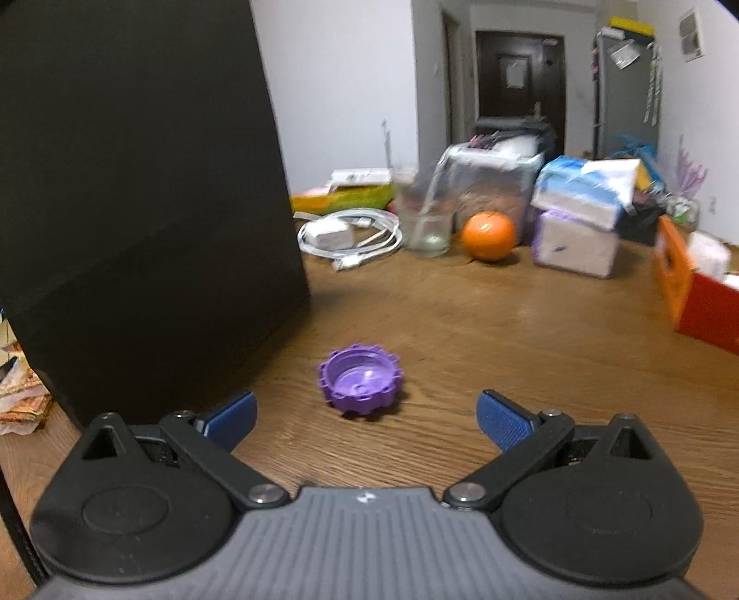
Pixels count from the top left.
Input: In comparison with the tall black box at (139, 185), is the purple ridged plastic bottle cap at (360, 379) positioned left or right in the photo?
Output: Right
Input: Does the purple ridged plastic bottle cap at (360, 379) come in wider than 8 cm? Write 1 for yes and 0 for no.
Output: 0
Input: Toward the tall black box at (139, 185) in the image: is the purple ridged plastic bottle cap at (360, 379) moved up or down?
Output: Up
